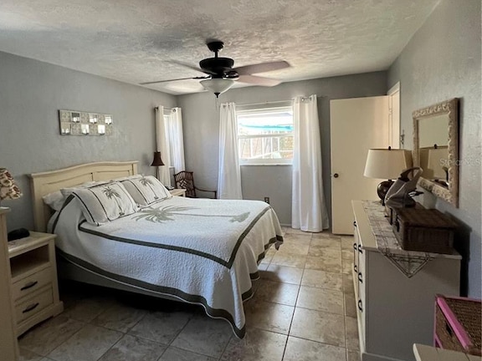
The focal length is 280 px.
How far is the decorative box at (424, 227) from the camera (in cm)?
164.6
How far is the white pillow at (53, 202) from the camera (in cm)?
293.8
